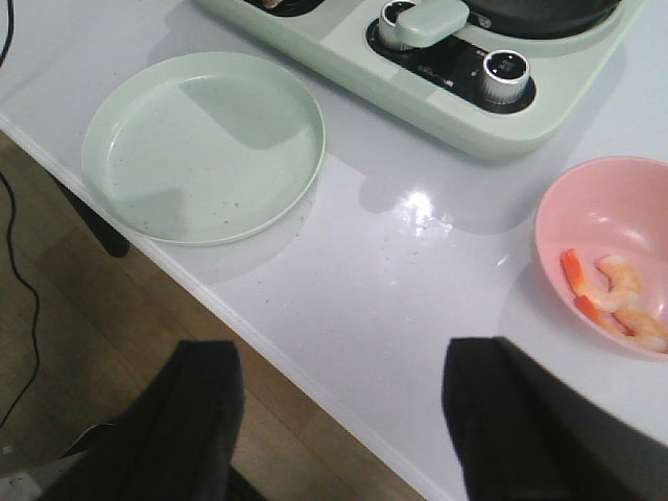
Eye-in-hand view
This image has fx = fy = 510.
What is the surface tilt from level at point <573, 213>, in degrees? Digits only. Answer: 60
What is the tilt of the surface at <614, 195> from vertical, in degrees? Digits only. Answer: 28
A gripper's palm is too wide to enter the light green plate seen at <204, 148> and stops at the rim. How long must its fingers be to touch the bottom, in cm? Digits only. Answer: 1.6
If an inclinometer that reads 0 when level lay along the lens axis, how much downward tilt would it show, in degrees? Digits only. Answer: 64
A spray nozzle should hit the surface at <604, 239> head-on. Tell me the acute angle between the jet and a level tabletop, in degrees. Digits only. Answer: 63
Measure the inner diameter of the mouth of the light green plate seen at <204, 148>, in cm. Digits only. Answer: 17.4
